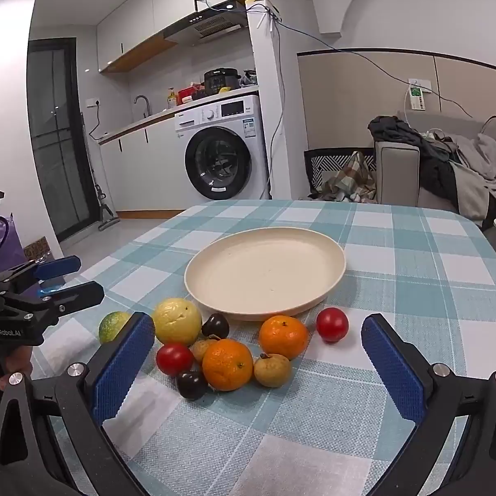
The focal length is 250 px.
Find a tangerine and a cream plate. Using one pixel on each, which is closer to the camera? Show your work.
Tangerine: pixel (283, 336), depth ≈ 18.6 cm
Cream plate: pixel (261, 273), depth ≈ 31.9 cm
Comparison: 18.6 < 31.9
Answer: tangerine
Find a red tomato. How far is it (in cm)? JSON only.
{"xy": [331, 319], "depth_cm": 20.0}
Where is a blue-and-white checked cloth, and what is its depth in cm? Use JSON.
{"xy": [327, 434], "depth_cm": 13.1}
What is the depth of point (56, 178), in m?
1.676
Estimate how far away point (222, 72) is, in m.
1.487
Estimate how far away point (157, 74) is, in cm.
185.3
